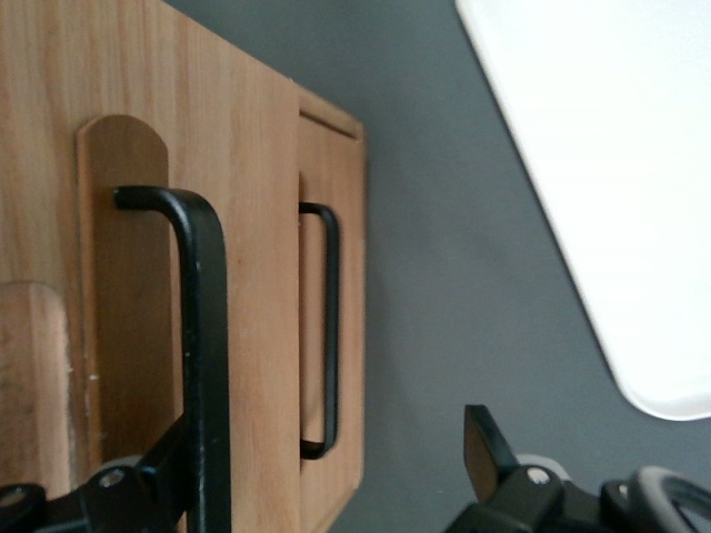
point-to-point distance the cream tray at <601, 167>–the spot at <330, 249>: 21.2 centimeters
point-to-point distance the spot at <640, 198>–the spot at <386, 225>: 19.8 centimeters
point-to-point distance the spot at <120, 476>–the spot at <640, 366>: 34.1 centimeters
point-to-point distance the spot at <273, 181>–the spot at <449, 486>: 31.5 centimeters
